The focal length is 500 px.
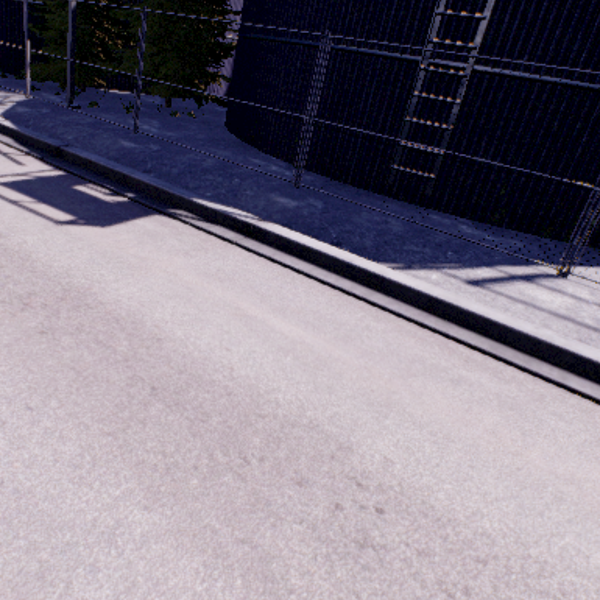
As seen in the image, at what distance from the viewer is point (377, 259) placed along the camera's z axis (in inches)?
334

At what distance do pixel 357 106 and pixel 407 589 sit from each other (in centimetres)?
1038

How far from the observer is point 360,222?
9638 mm

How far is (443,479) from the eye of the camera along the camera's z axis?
4089mm

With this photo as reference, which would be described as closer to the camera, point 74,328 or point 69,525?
point 69,525

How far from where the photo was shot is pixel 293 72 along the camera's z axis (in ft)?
41.0

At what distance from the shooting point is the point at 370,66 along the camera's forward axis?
11.1 metres

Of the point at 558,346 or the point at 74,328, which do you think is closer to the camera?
the point at 74,328

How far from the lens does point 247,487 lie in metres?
3.51

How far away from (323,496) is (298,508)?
0.23 m

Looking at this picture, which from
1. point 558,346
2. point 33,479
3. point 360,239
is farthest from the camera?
point 360,239

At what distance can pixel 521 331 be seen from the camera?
6.20 m

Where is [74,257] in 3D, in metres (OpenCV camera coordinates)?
(-2.85, -0.53, 5.90)

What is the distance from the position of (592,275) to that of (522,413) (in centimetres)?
533

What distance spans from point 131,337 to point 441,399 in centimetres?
302

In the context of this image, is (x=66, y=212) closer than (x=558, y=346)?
No

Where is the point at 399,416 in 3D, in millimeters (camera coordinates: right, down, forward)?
(835, 1005, 4644)

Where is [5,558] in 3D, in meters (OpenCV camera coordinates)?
(-1.61, 1.41, 2.63)

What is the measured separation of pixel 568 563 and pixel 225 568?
2285mm

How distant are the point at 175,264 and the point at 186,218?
1.66m

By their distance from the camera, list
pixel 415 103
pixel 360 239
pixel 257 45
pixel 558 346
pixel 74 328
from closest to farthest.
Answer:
pixel 74 328, pixel 558 346, pixel 360 239, pixel 415 103, pixel 257 45

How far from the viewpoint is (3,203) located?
6955 millimetres

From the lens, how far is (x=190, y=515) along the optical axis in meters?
3.19
